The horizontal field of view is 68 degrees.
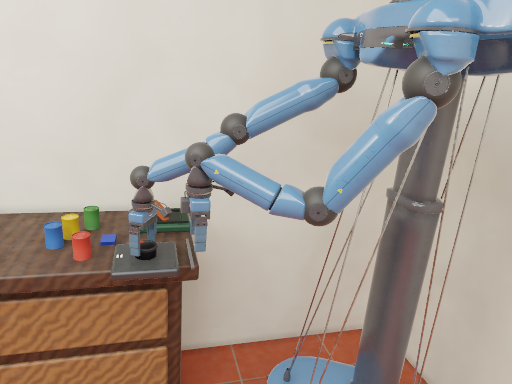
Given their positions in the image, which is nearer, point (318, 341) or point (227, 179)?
point (227, 179)

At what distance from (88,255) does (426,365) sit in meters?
1.66

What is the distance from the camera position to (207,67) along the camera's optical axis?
1.55 metres

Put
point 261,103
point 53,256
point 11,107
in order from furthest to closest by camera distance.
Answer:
1. point 11,107
2. point 53,256
3. point 261,103

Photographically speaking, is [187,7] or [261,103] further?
[187,7]

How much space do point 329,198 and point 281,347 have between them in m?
1.43

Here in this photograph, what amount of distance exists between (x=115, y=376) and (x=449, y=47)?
1406 mm

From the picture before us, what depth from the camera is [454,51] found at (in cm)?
71.8

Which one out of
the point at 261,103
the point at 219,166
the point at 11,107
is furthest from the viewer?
the point at 11,107

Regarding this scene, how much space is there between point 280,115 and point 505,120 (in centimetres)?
92.6

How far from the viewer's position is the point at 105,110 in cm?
150.5

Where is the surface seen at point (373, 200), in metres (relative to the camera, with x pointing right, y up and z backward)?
(0.607, -0.044, -1.971)

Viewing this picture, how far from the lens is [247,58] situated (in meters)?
1.58

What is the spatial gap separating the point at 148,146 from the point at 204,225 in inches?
30.24

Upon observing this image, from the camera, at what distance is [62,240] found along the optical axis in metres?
1.30

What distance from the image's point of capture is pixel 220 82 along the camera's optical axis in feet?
5.20

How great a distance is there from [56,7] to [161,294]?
1077 millimetres

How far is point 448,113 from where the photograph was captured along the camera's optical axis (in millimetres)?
1013

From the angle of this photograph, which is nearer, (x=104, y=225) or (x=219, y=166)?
(x=219, y=166)

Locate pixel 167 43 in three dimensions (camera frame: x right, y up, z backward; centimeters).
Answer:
(-34.5, 57.8, -148.5)

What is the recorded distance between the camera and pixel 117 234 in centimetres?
142.9

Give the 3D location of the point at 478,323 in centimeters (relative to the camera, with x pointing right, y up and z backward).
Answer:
(92.2, -54.5, -158.0)

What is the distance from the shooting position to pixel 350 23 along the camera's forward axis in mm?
1107
